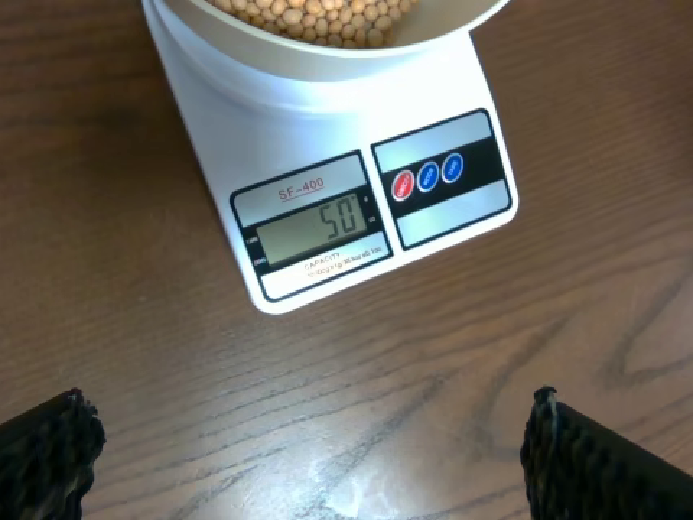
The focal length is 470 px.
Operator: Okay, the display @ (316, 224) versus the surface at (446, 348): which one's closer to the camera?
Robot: The display @ (316, 224)
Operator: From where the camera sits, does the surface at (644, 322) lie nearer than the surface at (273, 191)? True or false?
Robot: False
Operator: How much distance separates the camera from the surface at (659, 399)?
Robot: 11.6 in
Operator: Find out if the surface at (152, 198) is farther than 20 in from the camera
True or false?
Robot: False
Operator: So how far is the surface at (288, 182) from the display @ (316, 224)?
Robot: 0.9 in
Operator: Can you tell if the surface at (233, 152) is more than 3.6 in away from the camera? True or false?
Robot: True
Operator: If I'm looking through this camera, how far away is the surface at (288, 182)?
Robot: 8.6 in
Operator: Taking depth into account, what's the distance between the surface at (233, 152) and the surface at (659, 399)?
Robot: 11.3 in
